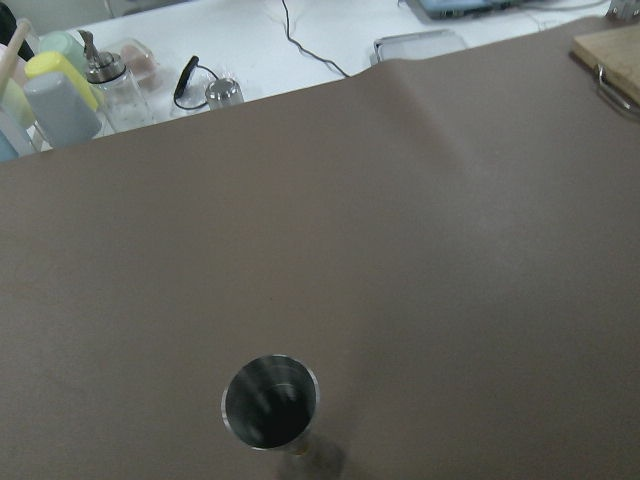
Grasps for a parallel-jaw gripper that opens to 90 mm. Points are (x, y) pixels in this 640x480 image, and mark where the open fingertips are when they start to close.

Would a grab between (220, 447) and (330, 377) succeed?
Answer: Yes

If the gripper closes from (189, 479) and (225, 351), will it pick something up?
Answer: No

